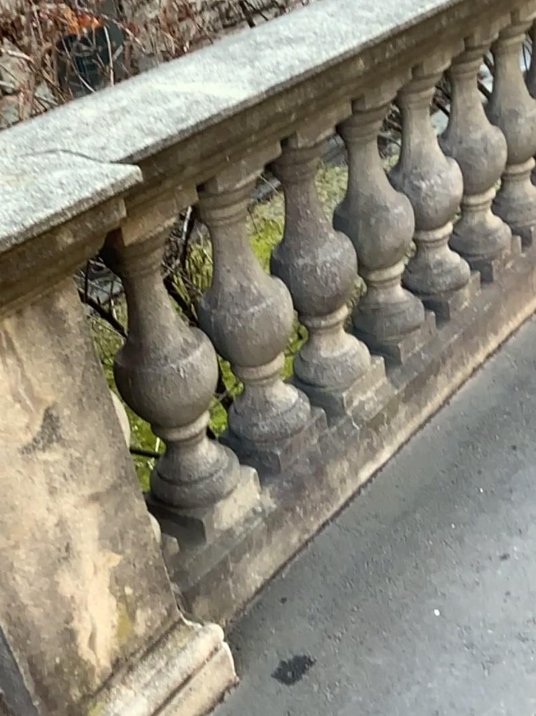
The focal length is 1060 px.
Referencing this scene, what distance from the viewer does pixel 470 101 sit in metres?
2.82

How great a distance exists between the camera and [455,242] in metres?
2.85

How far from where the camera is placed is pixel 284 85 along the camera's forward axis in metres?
1.98

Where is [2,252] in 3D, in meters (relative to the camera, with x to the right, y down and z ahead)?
(-0.35, -0.14, 1.42)

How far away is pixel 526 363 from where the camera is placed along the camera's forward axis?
2952mm

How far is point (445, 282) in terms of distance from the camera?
2793mm

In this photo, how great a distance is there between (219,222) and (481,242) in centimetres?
114

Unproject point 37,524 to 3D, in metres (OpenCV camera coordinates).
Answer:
(-0.36, 0.26, 1.69)

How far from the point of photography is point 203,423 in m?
2.22

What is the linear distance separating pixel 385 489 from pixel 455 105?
103cm

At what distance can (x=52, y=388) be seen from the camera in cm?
166

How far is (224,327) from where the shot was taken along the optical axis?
2175mm

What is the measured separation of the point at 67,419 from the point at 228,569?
67 centimetres

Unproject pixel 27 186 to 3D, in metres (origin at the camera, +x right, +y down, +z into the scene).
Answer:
(-0.36, -0.25, 1.59)

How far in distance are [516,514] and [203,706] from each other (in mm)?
827

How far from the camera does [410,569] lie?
228 cm

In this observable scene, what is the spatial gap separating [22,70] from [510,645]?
1535 millimetres
